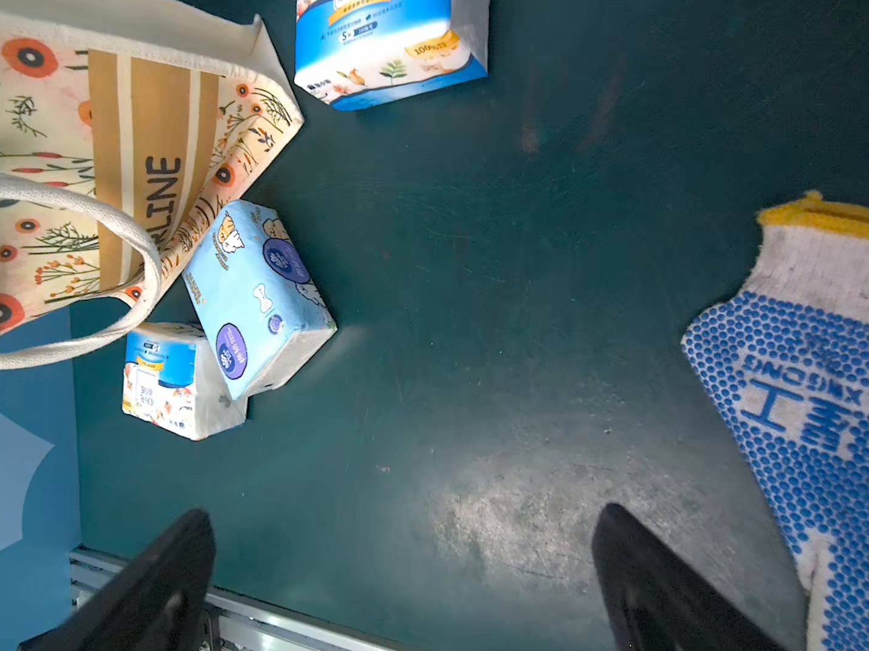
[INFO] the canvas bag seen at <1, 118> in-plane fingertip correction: 10.2 inches left, then 2.8 inches up.
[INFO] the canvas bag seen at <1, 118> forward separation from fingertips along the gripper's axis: 8.8 inches.
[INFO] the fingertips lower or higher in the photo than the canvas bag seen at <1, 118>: Lower.
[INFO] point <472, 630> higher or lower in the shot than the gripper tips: Lower.
